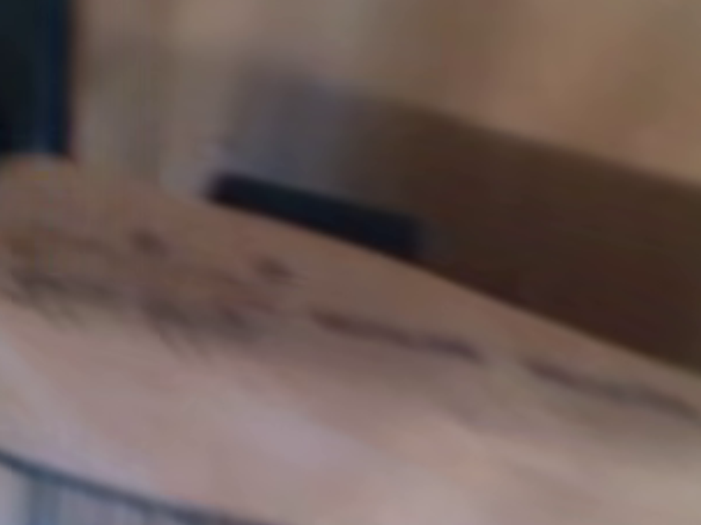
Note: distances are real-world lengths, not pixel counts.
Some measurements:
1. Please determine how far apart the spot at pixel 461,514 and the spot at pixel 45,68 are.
14.0 centimetres
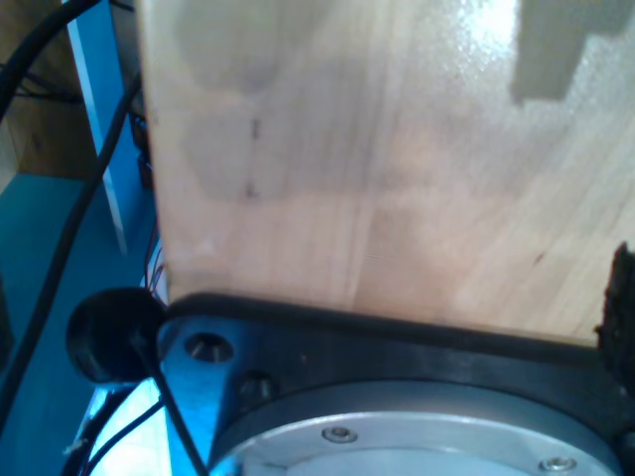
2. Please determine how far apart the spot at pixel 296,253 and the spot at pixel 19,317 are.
106.6 centimetres
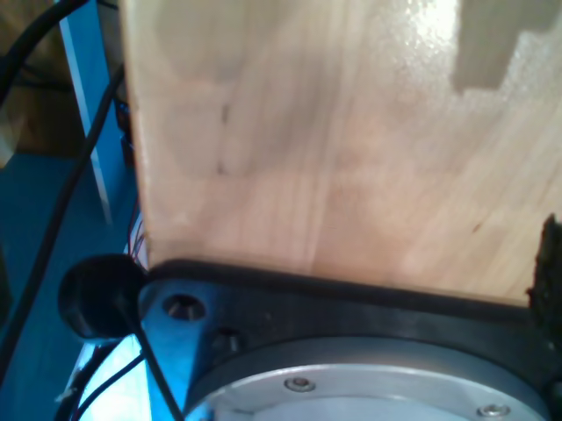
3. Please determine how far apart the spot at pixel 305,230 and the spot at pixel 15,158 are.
129.2 centimetres
